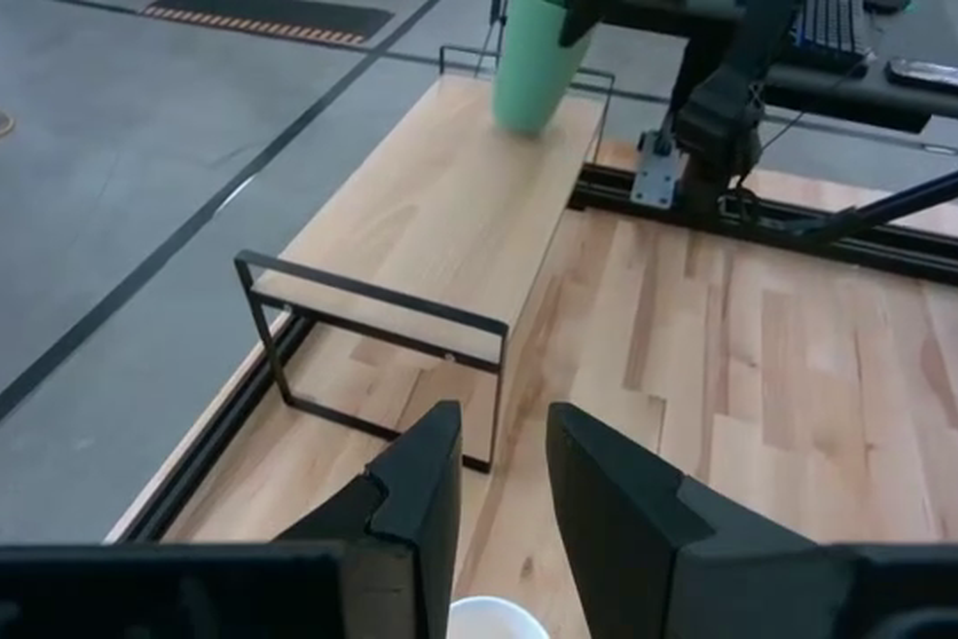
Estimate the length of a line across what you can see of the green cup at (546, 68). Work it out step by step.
True size: about 7.2 cm
Endpoints: (501, 60), (574, 74)
Apparent size = sqrt((574 - 501)^2 + (74 - 60)^2) = 74 px
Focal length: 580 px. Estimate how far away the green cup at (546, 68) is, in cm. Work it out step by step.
Distance = focal length * true size / apparent size = 580 * 7.2 / 74 = 56.4 cm
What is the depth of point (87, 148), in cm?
244.1
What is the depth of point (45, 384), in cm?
159.4
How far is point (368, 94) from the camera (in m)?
2.821
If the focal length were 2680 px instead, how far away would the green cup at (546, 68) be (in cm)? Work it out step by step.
Distance = focal length * true size / apparent size = 2680 * 7.2 / 74 = 260.8 cm
